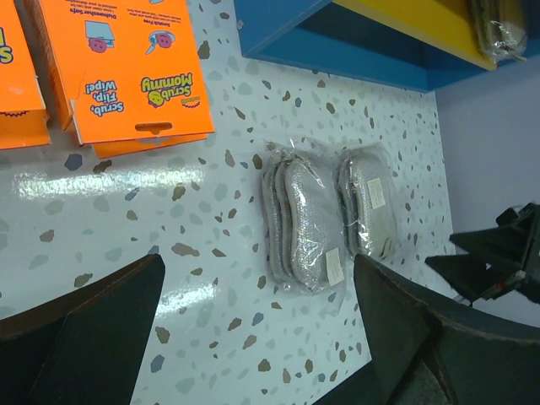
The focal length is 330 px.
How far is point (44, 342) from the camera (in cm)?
7.0
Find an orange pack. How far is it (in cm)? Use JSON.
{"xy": [27, 126], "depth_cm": 22.1}
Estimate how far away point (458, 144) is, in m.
0.774
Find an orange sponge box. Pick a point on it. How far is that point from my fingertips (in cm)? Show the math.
Where the fingertips would meet: at (257, 259), depth ~ 14.8 cm
Orange sponge box: at (122, 59), depth ~ 22.5 cm
Forward = object depth - fingertip depth = 22.5 - 14.8 = 7.7 cm
Right of the fingertips ~ -9.7 cm
Down from the fingertips ~ -12.5 cm
Straight-line distance = sqrt(forward**2 + right**2 + down**2) = sqrt(7.7**2 + (-9.7)**2 + (-12.5)**2) = 17.6 cm
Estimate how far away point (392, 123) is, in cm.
62.8
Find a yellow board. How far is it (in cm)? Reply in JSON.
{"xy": [441, 23], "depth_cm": 45.3}
